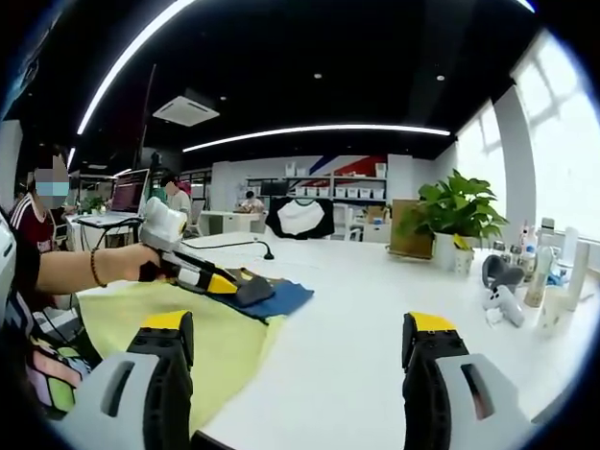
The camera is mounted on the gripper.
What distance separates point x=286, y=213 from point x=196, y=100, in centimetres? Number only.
259.0

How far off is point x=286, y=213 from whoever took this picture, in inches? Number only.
55.2

